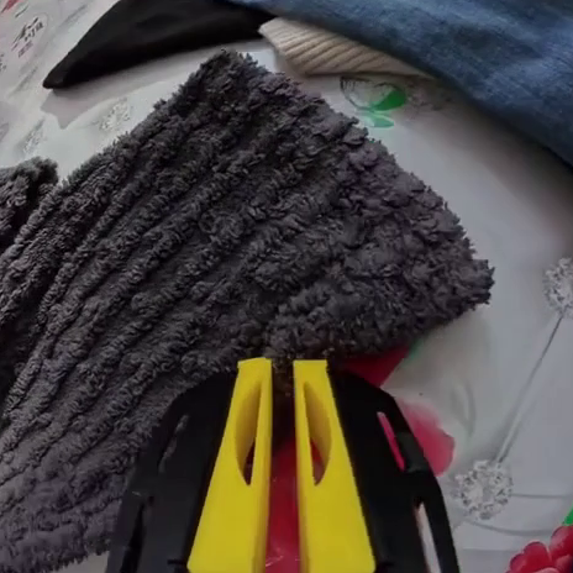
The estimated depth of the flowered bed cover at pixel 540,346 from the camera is 0.17 meters.
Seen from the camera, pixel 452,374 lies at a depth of 0.18 meters.
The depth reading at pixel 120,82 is 0.31 meters.
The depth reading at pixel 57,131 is 0.32 meters.
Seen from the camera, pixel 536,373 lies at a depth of 0.17 meters.
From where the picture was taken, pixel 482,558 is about 0.14 meters away.
